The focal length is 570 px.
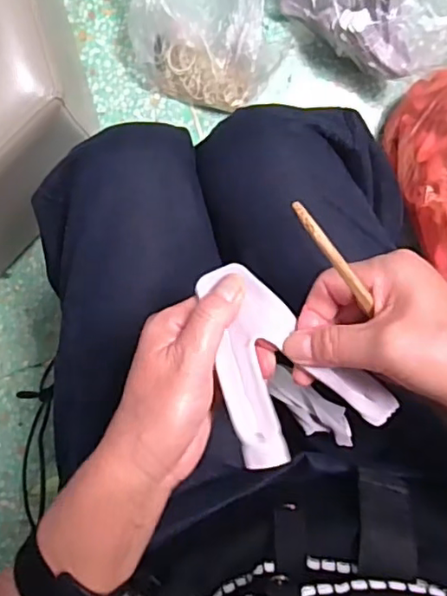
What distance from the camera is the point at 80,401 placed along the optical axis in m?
0.449

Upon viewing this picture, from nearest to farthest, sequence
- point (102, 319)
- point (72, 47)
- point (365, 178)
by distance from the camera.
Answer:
point (102, 319), point (365, 178), point (72, 47)

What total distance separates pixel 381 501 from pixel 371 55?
2.046ft

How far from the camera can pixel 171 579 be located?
36.4cm

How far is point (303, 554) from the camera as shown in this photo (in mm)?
361

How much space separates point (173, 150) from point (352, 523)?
28.5cm

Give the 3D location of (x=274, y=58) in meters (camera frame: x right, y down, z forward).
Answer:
(0.074, -0.351, 0.811)

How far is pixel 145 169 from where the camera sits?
0.429m

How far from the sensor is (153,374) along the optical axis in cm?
31.8

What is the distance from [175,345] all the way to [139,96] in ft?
2.124

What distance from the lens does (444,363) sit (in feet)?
0.924

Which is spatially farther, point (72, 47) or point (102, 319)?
point (72, 47)

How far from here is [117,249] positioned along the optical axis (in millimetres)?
422

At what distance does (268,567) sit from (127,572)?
0.080 metres

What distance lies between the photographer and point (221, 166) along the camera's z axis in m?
0.450

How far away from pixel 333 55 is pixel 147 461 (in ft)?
2.496

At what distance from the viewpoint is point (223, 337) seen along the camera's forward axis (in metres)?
0.334

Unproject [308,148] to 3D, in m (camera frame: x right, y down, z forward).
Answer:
(0.065, -0.117, 0.442)

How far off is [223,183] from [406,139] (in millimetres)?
441

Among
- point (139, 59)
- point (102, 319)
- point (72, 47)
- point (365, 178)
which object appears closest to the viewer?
point (102, 319)

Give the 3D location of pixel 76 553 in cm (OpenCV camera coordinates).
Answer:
(-7.9, 13.3, 31.9)

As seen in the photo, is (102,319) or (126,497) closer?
(126,497)

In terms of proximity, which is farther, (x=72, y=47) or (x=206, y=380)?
(x=72, y=47)
